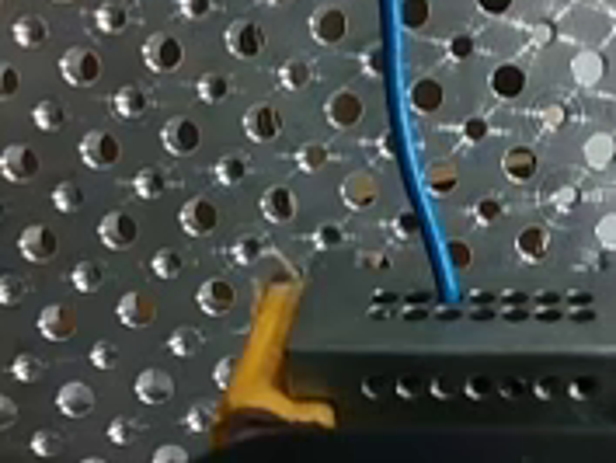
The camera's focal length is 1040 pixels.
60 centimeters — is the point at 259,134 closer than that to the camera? Yep.
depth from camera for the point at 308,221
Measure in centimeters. About 26.1 centimeters.
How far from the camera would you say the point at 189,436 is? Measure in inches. About 10.8 inches.
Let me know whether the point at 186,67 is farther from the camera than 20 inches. Nope.
